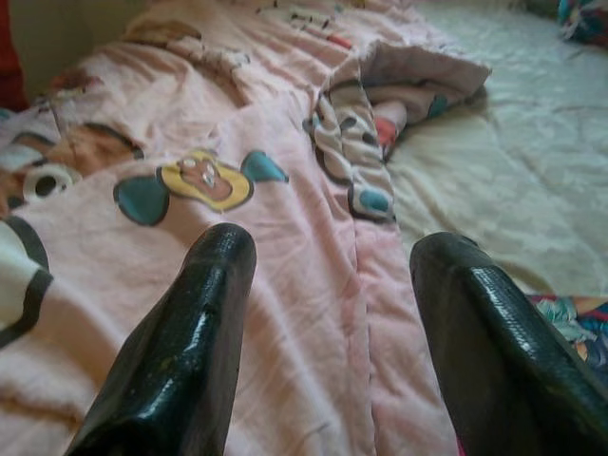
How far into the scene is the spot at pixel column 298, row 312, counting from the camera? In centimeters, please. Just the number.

25.8

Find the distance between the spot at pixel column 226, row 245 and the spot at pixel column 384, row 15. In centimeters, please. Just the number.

100.1

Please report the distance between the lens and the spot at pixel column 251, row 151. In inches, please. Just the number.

14.4

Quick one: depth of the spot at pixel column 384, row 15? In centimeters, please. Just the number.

92.0

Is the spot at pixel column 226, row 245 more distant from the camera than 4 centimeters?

Yes

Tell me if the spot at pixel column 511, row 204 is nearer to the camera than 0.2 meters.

No

